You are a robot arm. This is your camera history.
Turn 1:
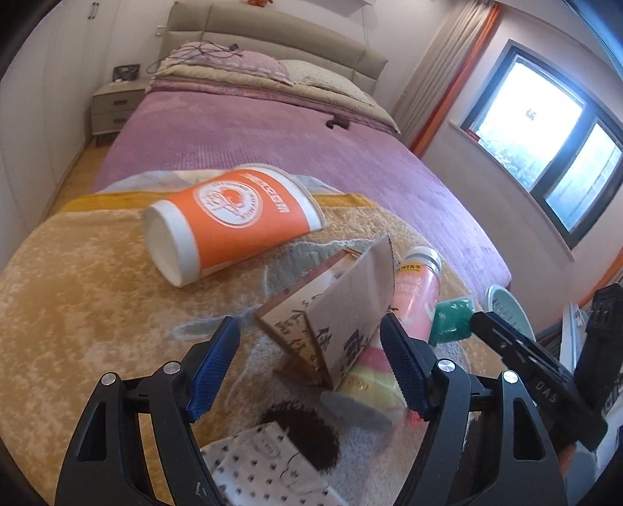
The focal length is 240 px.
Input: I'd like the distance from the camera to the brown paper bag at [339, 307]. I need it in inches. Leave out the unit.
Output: 4.0
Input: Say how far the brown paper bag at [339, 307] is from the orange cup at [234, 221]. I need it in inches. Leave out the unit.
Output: 3.1
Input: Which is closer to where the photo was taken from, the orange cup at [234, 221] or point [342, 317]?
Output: point [342, 317]
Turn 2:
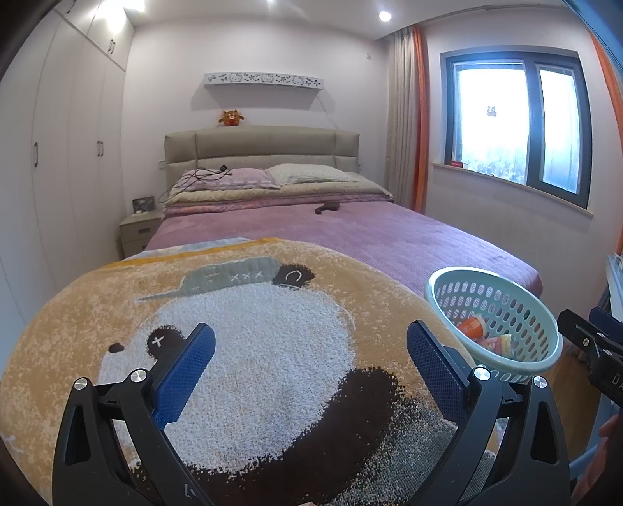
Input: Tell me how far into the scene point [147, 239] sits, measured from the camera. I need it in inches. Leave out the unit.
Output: 65.9
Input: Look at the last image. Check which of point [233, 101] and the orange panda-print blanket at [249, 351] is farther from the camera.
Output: point [233, 101]
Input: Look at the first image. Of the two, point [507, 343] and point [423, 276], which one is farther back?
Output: point [423, 276]
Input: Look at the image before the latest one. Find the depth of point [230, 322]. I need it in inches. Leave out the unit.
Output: 4.1
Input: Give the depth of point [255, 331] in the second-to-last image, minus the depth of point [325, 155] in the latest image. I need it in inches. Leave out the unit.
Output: -81.4
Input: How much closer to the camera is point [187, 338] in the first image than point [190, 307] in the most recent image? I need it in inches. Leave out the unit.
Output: 4.8
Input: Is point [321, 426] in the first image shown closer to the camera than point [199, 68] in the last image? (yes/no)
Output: Yes
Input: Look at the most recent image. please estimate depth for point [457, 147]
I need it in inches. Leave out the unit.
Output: 72.9
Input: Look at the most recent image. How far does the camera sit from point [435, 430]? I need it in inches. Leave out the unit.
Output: 5.1
